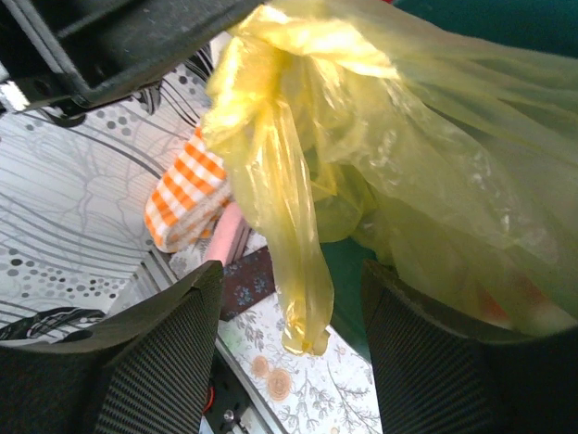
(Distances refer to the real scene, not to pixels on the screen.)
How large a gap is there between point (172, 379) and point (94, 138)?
0.65 metres

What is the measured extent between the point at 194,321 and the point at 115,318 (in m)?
0.02

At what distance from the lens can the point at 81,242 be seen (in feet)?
2.28

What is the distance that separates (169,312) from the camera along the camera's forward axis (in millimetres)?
88

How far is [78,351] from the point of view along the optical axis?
5.1 cm

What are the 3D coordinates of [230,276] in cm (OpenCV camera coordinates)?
(-9.3, 9.4, 56.6)

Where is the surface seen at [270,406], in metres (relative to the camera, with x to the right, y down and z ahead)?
(-0.024, 0.253, 0.476)

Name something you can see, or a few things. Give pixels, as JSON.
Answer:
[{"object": "bag", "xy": [298, 226]}]

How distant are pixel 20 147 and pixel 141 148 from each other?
188 millimetres

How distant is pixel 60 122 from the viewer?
1.923ft

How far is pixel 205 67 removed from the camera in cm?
69.1

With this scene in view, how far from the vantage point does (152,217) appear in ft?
2.15

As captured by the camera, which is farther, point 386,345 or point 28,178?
point 28,178

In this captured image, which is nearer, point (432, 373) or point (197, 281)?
point (432, 373)

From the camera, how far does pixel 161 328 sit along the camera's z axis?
81mm

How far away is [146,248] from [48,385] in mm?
794

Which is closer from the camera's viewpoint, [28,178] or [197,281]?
[197,281]

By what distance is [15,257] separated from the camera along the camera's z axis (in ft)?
2.07
